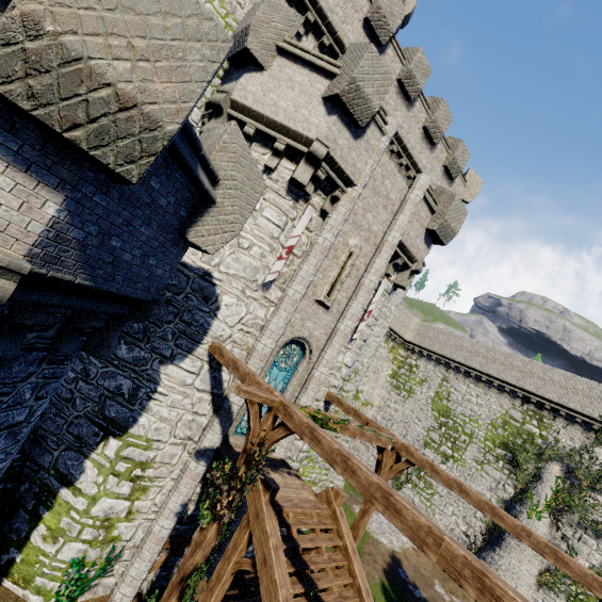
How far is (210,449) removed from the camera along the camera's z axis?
10333 mm

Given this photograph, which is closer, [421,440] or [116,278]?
[116,278]

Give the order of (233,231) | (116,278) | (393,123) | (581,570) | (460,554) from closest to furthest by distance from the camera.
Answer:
(460,554)
(116,278)
(233,231)
(581,570)
(393,123)

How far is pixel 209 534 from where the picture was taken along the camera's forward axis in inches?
278

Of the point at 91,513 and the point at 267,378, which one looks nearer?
the point at 91,513

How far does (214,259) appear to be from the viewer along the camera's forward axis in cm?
1007

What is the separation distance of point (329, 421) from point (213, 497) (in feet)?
9.10

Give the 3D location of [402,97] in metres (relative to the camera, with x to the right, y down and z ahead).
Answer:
(4.97, -9.99, 16.21)

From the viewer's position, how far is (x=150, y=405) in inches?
379

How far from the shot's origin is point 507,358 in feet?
98.0

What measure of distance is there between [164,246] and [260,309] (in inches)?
206

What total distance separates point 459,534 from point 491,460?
20.3 ft

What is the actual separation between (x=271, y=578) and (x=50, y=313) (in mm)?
6826

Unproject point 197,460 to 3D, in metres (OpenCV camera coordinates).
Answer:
(-3.04, 4.68, 10.31)

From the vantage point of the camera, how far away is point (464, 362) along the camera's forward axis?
105ft

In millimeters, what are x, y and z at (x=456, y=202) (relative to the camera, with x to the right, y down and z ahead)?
(6510, -4126, 13986)

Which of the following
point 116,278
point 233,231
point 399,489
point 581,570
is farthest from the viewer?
point 399,489

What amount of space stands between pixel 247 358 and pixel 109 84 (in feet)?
28.2

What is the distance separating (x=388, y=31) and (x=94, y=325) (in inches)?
645

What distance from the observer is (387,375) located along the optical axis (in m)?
37.0

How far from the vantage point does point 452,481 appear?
383 inches

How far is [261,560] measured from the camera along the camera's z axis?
7.65 metres

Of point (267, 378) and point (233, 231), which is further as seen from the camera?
point (267, 378)
